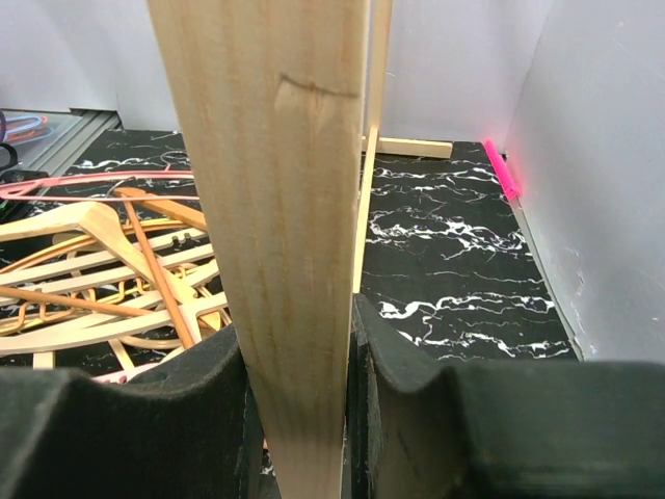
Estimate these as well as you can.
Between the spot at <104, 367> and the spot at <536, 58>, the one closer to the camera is the spot at <104, 367>.
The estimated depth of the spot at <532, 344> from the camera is 446 millimeters.
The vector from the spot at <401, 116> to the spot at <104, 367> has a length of 606 millimeters.
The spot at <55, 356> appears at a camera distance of 415 millimeters.
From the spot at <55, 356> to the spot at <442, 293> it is 428 millimeters.
